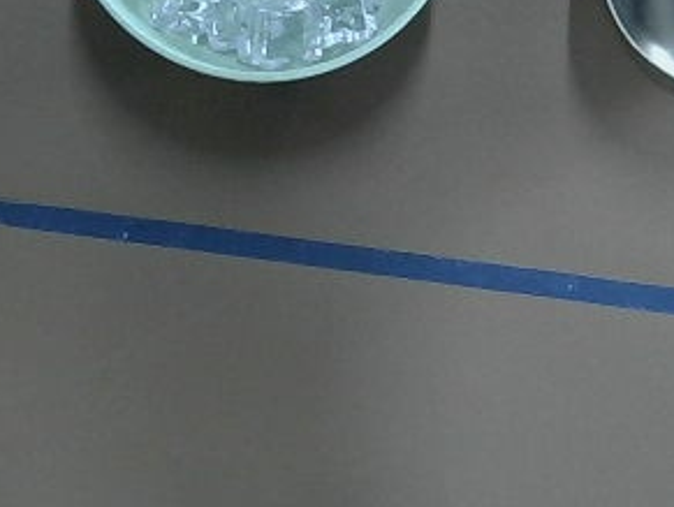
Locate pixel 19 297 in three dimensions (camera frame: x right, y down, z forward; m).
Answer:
(-0.120, 0.016, 0.415)

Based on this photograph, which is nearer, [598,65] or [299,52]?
[299,52]

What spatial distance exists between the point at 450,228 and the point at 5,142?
17.3 cm

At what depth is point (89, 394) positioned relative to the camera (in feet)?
1.367

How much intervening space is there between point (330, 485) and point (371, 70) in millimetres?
158

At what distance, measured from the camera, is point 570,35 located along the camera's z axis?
40.1 cm

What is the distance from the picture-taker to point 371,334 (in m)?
0.412

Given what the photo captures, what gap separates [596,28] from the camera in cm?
40.0

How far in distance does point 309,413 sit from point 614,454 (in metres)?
0.116

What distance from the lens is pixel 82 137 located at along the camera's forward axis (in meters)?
0.410

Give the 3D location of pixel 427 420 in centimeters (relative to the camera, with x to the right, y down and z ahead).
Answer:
(3.4, 6.2, 41.3)

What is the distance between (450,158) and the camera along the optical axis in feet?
1.332

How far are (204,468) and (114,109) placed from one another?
140 millimetres

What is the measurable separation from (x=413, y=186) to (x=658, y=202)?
0.094m

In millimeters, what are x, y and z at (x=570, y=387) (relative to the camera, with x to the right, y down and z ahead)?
(89, 50, 411)

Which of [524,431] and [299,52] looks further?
[524,431]

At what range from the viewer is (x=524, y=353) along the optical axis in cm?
41.0

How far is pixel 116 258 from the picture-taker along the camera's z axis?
413mm

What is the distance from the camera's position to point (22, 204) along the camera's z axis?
41.2cm

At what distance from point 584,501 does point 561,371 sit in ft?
0.161
